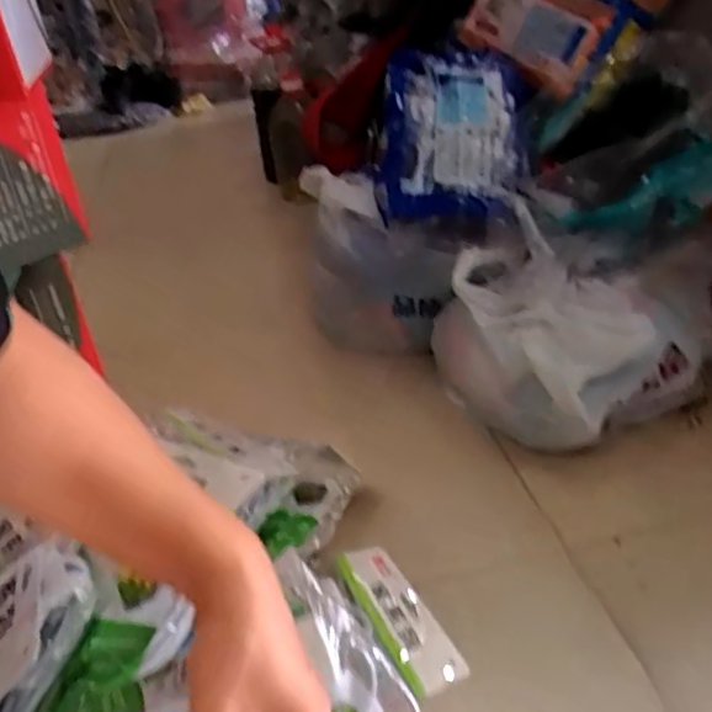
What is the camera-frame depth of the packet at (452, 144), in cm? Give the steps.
Edge pixels: (452, 46), (452, 217)
True span parallel to the image plane ≈ 21.4 cm
Span in the image = 217 - 46 = 171 px
Focal length ≈ 720 px
Depth = focal length * true span / span in the image = 720 * 21.4 / 171 = 90.1 cm
